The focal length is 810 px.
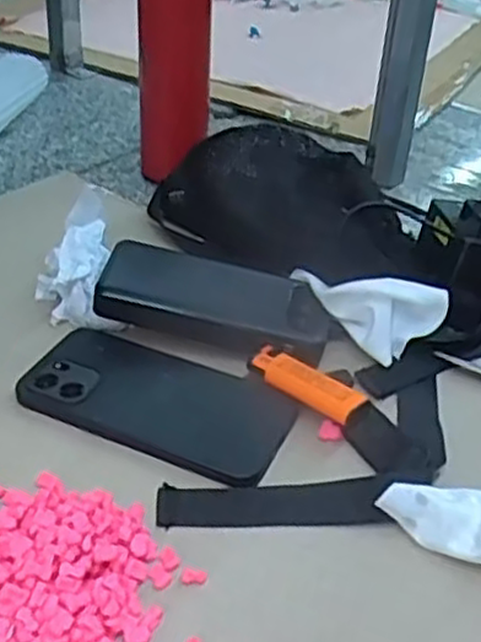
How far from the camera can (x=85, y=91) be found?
0.969 m

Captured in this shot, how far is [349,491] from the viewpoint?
441mm

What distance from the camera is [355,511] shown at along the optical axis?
43.4cm

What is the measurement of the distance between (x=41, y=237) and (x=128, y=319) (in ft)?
0.696

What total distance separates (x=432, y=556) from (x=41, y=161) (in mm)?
552

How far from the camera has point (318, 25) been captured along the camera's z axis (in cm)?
127.0

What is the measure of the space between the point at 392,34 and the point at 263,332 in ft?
1.092

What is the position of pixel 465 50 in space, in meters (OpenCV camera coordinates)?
(0.318, -0.383, 1.150)

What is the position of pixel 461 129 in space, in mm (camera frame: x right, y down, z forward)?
(253, -220, 932)

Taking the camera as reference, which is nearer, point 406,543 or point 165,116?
point 406,543

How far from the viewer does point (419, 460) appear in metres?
0.442

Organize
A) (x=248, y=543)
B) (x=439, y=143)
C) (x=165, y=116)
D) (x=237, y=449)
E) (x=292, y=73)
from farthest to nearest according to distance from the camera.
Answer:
1. (x=292, y=73)
2. (x=439, y=143)
3. (x=165, y=116)
4. (x=237, y=449)
5. (x=248, y=543)

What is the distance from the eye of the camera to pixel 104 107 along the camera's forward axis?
3.052 ft

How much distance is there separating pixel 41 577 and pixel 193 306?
21.6 cm

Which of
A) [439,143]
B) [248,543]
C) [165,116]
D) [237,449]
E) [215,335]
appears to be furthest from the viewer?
[439,143]

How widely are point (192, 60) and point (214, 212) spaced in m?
0.151

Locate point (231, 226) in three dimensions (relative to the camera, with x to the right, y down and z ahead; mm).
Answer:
(-8, -77, 657)

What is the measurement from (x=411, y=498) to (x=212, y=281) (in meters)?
0.209

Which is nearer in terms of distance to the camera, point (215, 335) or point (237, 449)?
point (237, 449)

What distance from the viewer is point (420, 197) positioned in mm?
759

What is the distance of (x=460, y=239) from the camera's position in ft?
1.938

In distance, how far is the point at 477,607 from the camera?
16.00 inches

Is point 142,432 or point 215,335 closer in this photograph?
point 142,432
